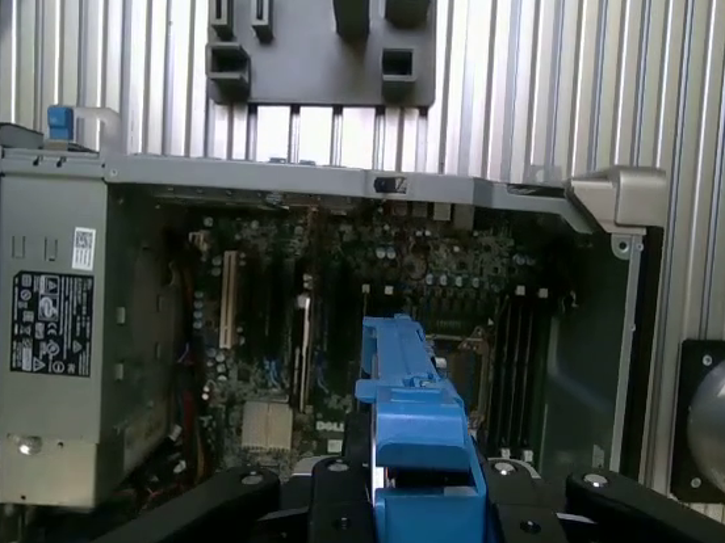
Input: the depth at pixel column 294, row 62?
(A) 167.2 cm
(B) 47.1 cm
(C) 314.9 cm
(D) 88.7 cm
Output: (B) 47.1 cm
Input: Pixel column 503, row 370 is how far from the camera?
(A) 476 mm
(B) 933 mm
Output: (A) 476 mm
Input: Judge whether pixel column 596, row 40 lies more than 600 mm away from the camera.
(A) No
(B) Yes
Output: (A) No
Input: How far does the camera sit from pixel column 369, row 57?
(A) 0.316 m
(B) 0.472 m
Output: (B) 0.472 m
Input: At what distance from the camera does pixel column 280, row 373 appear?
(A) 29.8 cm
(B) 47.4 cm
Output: (B) 47.4 cm
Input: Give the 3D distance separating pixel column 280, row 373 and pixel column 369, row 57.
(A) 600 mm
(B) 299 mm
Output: (B) 299 mm
